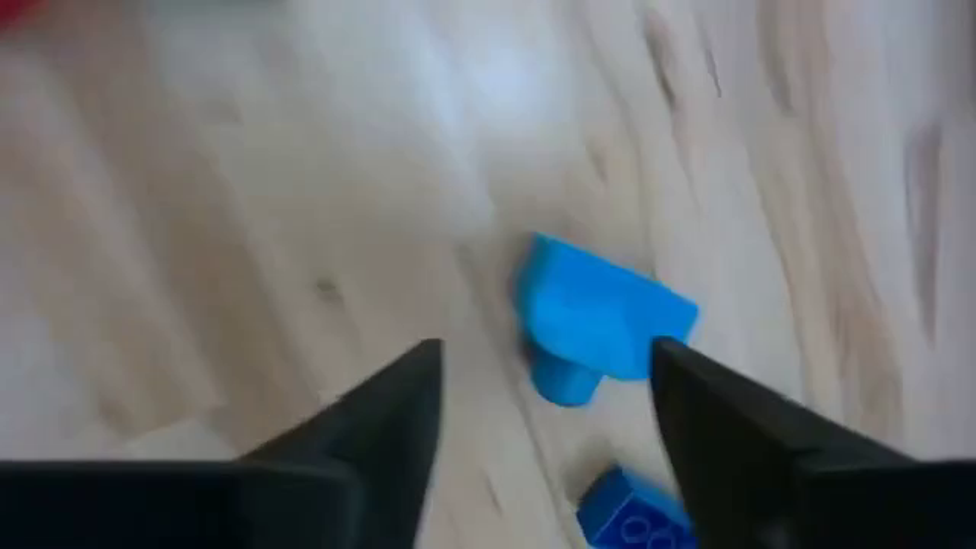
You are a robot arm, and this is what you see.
Input: Operator check: the light blue block near <604, 319> left or right of TCP?
(A) right (B) left
Output: A
Input: Given the wrist camera frame, should the end effector be moved up or down to point directly at the darker blue block near <641, 517>?
(A) down (B) up
Output: A
Input: remaining end effector advance to the darker blue block near <641, 517>?
(A) 7 cm (B) 12 cm (C) 21 cm
Output: A
Input: Compute the lateral displacement of the darker blue block near <641, 517> from the center of the fingertips.
(A) right by 5 cm (B) left by 5 cm
Output: A
Input: Estimate how much forward motion is left before the fingertips draw level with the light blue block near <604, 319>.
(A) 1 cm (B) 2 cm (C) 7 cm (D) 4 cm
Output: C
